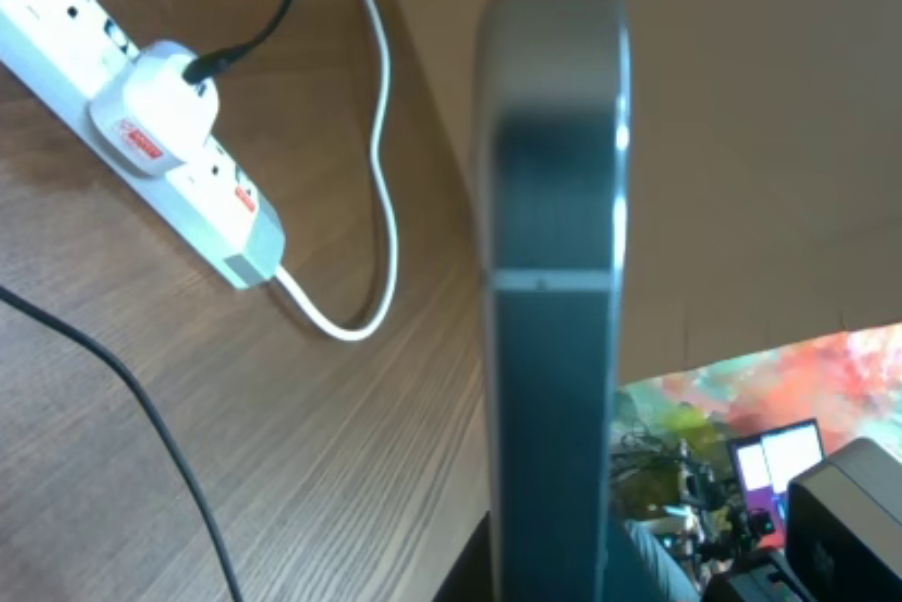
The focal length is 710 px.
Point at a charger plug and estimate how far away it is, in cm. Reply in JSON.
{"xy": [151, 110], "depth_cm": 34.7}
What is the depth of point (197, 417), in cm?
39.9
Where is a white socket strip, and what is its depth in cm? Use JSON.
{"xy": [40, 22], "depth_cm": 33.2}
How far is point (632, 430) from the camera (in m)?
2.631
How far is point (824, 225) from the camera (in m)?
0.899
